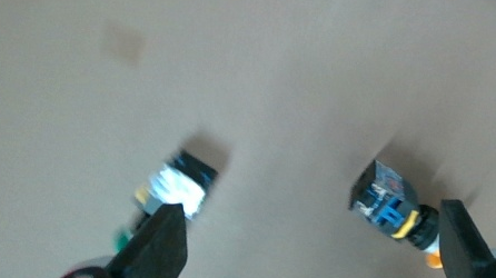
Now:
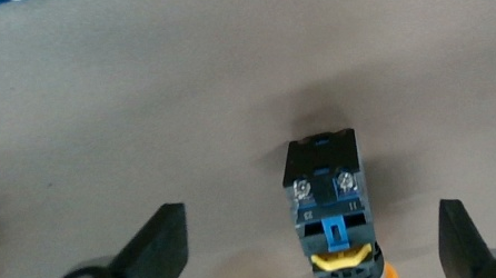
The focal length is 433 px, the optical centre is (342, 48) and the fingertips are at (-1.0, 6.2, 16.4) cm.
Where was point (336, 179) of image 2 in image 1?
[371, 190]
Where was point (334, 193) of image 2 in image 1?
[375, 197]
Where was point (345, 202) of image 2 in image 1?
[383, 199]
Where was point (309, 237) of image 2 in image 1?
[383, 226]
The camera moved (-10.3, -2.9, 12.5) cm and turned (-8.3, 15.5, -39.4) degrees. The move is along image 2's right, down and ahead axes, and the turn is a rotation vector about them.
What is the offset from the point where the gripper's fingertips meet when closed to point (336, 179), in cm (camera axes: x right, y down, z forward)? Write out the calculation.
Match in image 1: (371, 190)
Lens distortion: small
With the camera's turn undone = (371, 190) rotated by (8.3, -15.5, 39.4) degrees = (185, 79)
Disparity in x = 185 - 336 = -151 px
Pixels from centre = 185 - 342 = -157 px
Depth = (focal length * move right - pixels from centre * move ahead) / disparity = (433 * (-10.3) - (-157) * 12.5) / (-151) = (-4459.9 - (-1962.5)) / (-151) = -2497.4 / (-151) = 16.5 cm
Right of the camera = (x - centre x) * depth / focal length = (336 - 342) * 16.5 / 433 = -0.2 cm
Down from the camera = (y - centre y) * depth / focal length = (179 - 48) * 16.5 / 433 = 5.0 cm
From the fingertips = (right, down, depth) - fingertips = (-0.2, 5.0, 16.5) - (-1.0, 6.2, 16.4) = (0.8, -1.2, 0.1) cm
Between the fingers? maybe
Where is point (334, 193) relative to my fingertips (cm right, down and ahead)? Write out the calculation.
Match in image 1: (375, 197)
Lens distortion: small
With the camera's turn undone = (375, 197) rotated by (8.3, -15.5, 39.4) degrees = (184, 87)
Disparity in x = 184 - 334 = -150 px
Pixels from centre = 184 - 342 = -158 px
Depth = (focal length * move right - pixels from centre * move ahead) / disparity = (433 * (-10.3) - (-158) * 12.5) / (-150) = (-4459.9 - (-1975)) / (-150) = -2484.9 / (-150) = 16.6 cm
Right of the camera = (x - centre x) * depth / focal length = (334 - 342) * 16.6 / 433 = -0.3 cm
Down from the camera = (y - centre y) * depth / focal length = (193 - 48) * 16.6 / 433 = 5.6 cm
From the fingertips = (right, down, depth) - fingertips = (-0.3, 5.6, 16.6) - (-1.0, 6.2, 16.4) = (0.7, -0.6, 0.2) cm
Between the fingers? yes
